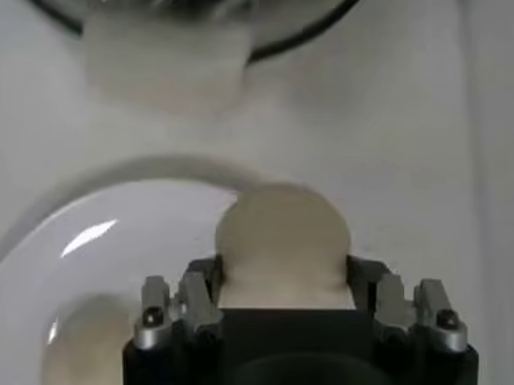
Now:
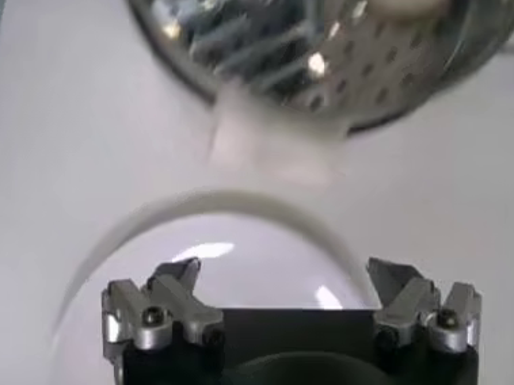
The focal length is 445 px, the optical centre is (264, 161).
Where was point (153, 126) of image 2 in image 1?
[52, 94]
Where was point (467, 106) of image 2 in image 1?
[400, 34]
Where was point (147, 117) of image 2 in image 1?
[42, 84]
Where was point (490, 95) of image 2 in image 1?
[423, 20]
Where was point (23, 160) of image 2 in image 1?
out of view
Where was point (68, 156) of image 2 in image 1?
out of view
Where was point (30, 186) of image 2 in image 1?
out of view
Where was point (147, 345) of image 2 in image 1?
on the gripper
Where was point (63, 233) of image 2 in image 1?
out of view
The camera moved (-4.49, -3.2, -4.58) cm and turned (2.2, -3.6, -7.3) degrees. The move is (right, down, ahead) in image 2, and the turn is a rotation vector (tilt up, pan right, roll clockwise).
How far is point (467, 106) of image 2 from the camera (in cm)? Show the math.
Same point in image 1: (400, 34)
Lens distortion: small
Without the rotation = (400, 34) rotated by (-2.2, 3.6, 7.3) degrees = (444, 70)
Disparity in y = 70 - 106 = -36 px
Pixels from centre = 70 - 161 = -91 px
Depth = (focal length * move down - pixels from centre * move ahead) / disparity = (445 * (-3.2) - (-91) * (-4.58)) / (-36) = (-1424 - 416.78) / (-36) = -1840.78 / (-36) = 51.1 cm
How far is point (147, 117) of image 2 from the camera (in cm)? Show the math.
Same point in image 1: (42, 84)
Lens distortion: small
Without the rotation = (42, 84) rotated by (-2.2, 3.6, 7.3) degrees = (87, 79)
Disparity in x = 87 - 147 = -60 px
Pixels from centre = 87 - 264 = -177 px
Depth = (focal length * move right - pixels from centre * move ahead) / disparity = (445 * (-4.49) - (-177) * (-4.58)) / (-60) = (-1998.05 - 810.66) / (-60) = -2808.71 / (-60) = 46.8 cm
